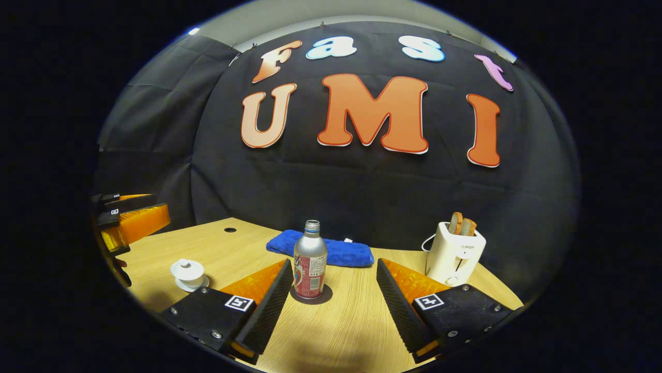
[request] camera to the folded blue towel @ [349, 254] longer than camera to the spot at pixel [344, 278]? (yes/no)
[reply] Yes.
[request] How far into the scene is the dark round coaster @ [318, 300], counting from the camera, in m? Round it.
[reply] The depth is 0.26m.
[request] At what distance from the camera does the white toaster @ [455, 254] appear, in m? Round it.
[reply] Around 0.25m.
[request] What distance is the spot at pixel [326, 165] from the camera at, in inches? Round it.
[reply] Estimated at 20in.
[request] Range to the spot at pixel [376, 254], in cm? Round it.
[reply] That's 47cm.
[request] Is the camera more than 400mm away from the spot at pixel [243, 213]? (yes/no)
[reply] Yes.
